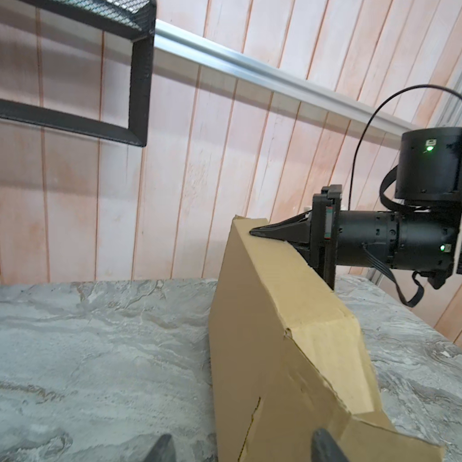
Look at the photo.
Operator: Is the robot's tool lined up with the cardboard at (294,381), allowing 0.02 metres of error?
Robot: no
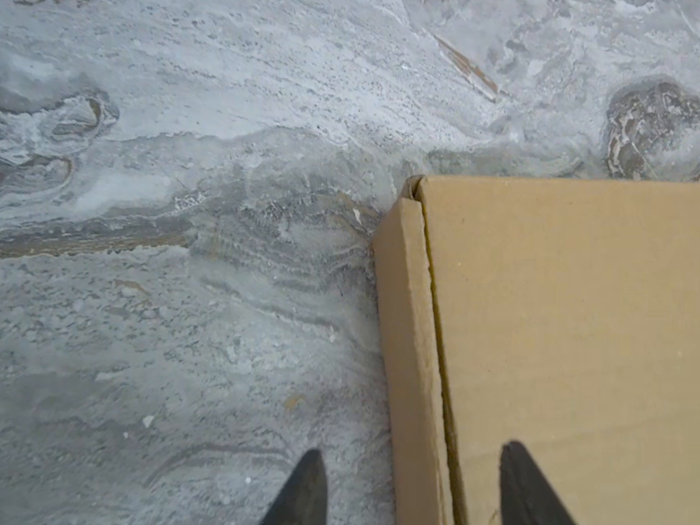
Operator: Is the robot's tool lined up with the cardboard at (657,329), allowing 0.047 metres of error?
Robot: no
